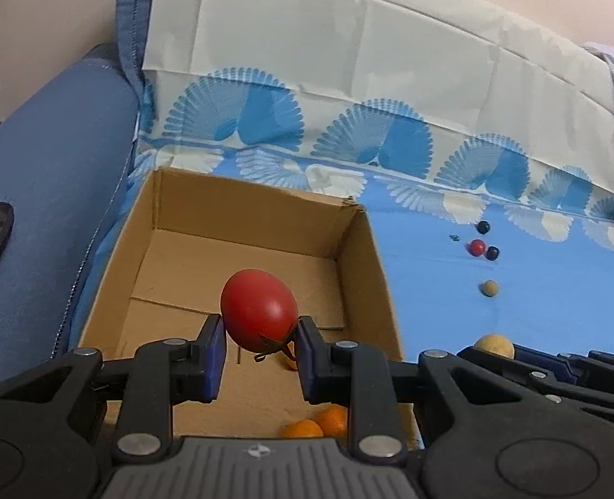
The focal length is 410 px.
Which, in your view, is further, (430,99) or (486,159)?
(486,159)

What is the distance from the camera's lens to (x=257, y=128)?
2.517 ft

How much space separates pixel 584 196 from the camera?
99.0 centimetres

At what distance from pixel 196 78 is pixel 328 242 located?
0.395 metres

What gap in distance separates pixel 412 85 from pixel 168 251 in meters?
0.581

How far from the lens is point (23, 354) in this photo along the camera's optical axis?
0.282 meters

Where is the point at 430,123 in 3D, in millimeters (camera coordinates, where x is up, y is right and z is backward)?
(264, 269, -820)

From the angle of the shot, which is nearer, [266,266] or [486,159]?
[266,266]

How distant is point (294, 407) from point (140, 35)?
669mm

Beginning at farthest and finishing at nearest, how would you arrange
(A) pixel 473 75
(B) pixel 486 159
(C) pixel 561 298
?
(B) pixel 486 159 > (A) pixel 473 75 > (C) pixel 561 298

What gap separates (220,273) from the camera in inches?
20.57

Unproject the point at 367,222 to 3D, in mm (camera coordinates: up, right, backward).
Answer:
(34, 77, -518)

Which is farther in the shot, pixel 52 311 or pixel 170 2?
pixel 170 2

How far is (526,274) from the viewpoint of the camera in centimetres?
73.5

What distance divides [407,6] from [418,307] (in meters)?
0.566

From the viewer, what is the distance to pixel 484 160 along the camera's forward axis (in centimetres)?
88.5

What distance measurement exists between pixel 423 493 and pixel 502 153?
0.976 m

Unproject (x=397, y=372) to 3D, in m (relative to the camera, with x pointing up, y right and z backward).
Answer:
(-0.034, 0.025, -0.107)

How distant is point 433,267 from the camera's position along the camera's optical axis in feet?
2.253

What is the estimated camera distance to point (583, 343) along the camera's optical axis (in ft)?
2.038

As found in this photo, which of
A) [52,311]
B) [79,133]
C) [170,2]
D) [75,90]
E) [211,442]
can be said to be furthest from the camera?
[170,2]

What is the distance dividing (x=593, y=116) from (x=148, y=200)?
1099mm

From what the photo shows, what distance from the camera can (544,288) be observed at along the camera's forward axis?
71.5 centimetres
